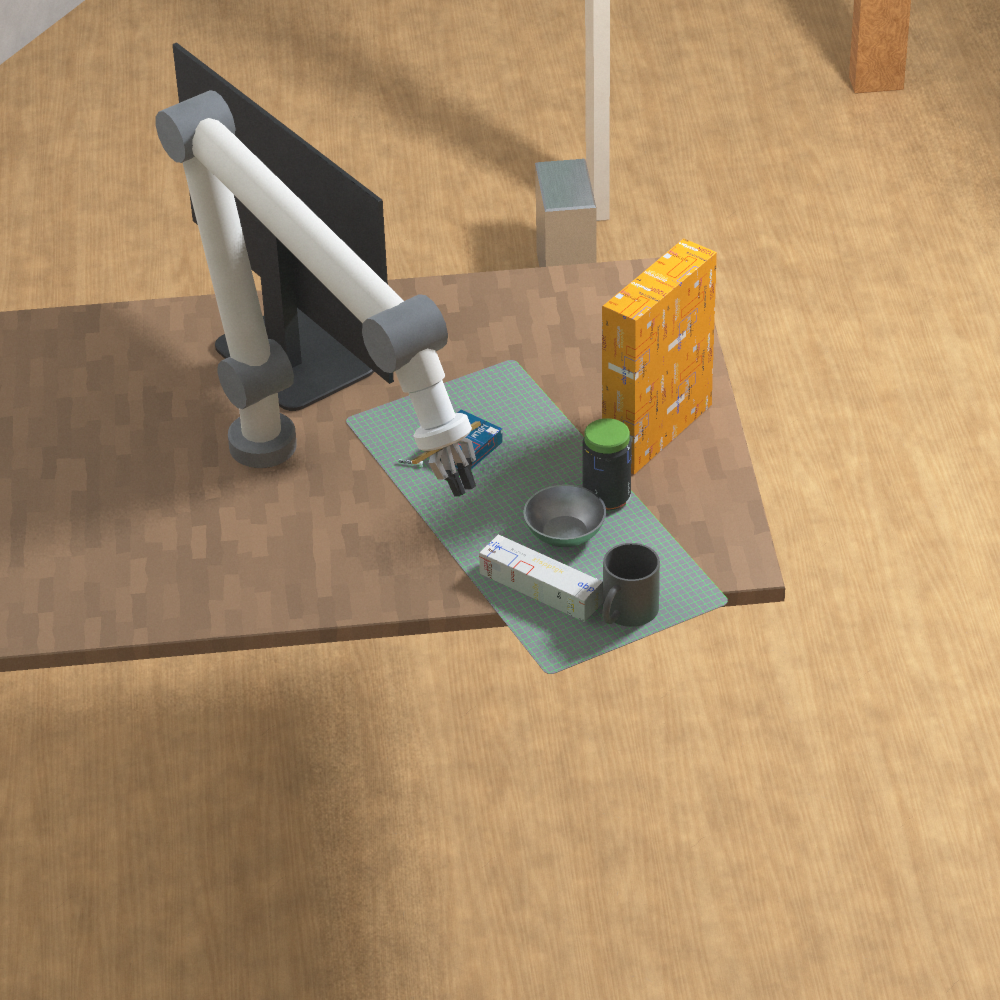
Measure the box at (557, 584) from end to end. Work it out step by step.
Real size: about 18.4 cm
Opposite edges: (482, 550), (600, 604)
Size in pixels = sqrt((600 - 482)^2 + (604 - 550)^2) = 130 px
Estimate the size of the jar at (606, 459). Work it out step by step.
Real size: about 13.4 cm
Opposite edges: (606, 418), (606, 510)
Size in pixels = 510 - 418 = 92 px
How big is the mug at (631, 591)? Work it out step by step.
Real size: about 11.4 cm
Opposite edges: (631, 543), (631, 626)
Size in pixels = 626 - 543 = 83 px
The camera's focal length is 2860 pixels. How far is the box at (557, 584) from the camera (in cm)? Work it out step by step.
Distance from the camera = focal length * real size / size in pixels = 2860 * 18.4 / 130 = 404.8 cm
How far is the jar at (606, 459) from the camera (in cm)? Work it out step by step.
Distance from the camera = focal length * real size / size in pixels = 2860 * 13.4 / 92 = 416.6 cm
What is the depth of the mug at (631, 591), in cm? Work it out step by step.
Distance from the camera = focal length * real size / size in pixels = 2860 * 11.4 / 83 = 392.8 cm
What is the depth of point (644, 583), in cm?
386.5
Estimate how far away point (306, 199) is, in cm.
410.4
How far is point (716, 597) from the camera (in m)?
3.953
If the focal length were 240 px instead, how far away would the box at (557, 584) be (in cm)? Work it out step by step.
Distance from the camera = focal length * real size / size in pixels = 240 * 18.4 / 130 = 34.0 cm
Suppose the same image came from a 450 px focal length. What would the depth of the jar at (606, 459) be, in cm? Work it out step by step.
Distance from the camera = focal length * real size / size in pixels = 450 * 13.4 / 92 = 65.5 cm
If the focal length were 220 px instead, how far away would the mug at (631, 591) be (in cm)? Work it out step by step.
Distance from the camera = focal length * real size / size in pixels = 220 * 11.4 / 83 = 30.2 cm
